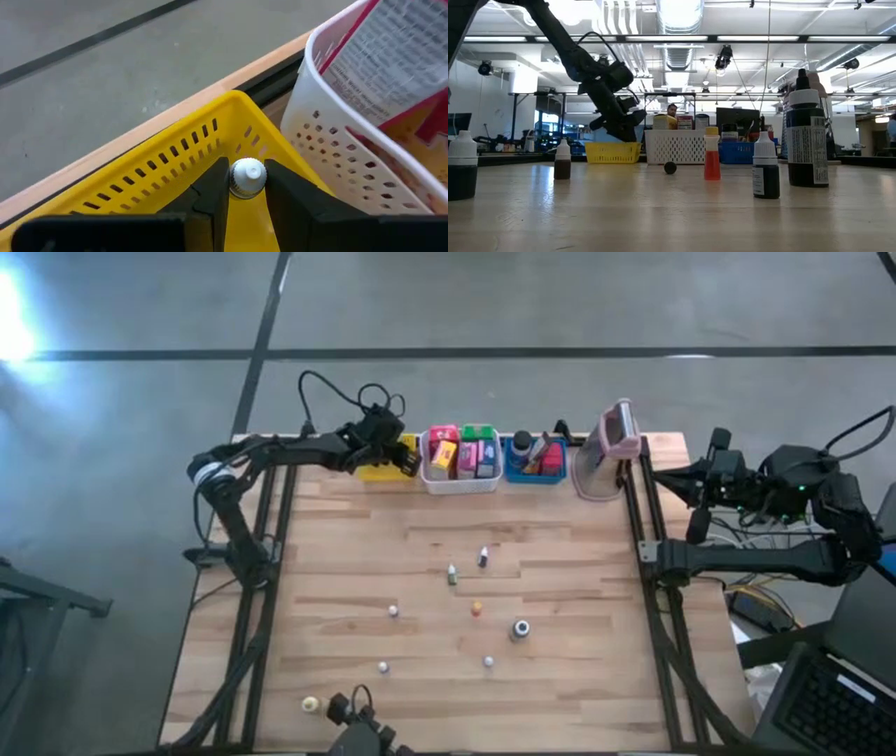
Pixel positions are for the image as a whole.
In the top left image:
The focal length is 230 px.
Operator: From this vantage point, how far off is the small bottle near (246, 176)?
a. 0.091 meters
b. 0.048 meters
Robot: a. 0.091 meters
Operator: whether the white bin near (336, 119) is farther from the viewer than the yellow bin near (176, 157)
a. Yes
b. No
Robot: b. No
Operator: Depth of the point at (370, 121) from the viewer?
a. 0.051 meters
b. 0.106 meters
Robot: b. 0.106 meters
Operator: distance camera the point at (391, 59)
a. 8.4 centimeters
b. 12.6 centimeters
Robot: a. 8.4 centimeters
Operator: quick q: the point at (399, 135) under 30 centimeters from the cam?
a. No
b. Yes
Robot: b. Yes
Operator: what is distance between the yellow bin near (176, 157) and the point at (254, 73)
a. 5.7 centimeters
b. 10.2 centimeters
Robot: b. 10.2 centimeters
